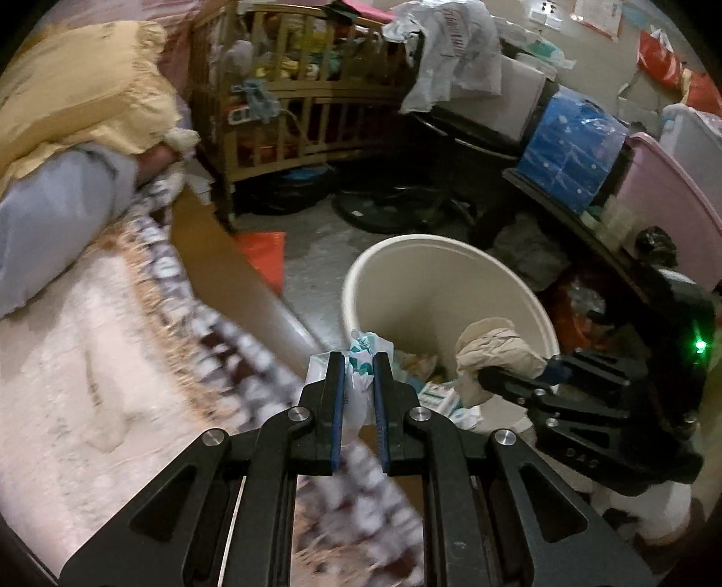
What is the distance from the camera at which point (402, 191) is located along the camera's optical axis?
1.231 m

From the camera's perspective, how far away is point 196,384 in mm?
177

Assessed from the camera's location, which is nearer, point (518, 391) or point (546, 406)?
point (546, 406)

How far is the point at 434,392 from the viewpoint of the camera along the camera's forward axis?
1.243ft

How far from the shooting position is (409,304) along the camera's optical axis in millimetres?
425

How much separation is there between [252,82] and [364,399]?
34.95 inches

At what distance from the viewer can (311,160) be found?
3.259 ft

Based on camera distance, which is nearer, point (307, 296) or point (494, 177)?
point (307, 296)

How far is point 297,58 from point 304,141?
329 mm

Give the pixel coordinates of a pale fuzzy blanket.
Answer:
(67, 361)

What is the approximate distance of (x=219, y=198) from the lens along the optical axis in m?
0.891

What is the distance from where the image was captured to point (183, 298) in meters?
0.220

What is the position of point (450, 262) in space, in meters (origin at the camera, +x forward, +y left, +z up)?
(0.377, -0.131, 0.046)

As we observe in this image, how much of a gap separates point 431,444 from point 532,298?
1.110 ft

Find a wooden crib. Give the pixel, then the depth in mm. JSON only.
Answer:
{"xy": [306, 94], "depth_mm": 759}

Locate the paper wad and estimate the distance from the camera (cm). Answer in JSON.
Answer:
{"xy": [494, 349], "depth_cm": 16.5}

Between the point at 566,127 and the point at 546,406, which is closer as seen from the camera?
the point at 546,406

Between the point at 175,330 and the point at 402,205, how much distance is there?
1.167 meters

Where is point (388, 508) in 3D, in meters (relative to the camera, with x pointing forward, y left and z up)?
(0.141, -0.020, -0.139)

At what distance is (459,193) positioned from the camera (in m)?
1.204
